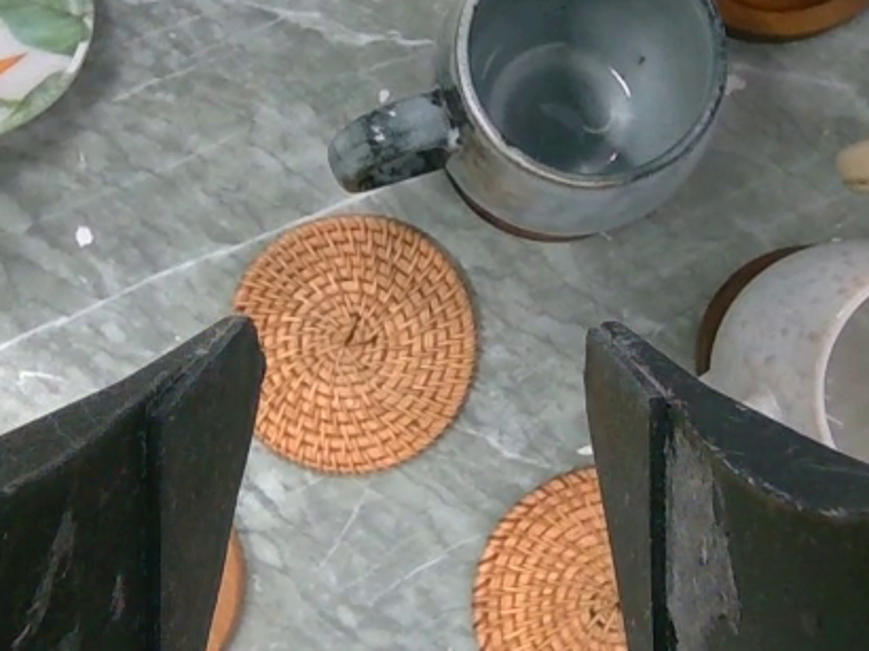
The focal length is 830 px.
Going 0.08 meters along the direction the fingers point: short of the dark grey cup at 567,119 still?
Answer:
Yes
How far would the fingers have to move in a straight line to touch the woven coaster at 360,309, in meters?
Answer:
~0.175 meters
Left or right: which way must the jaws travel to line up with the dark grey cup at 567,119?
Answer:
Right
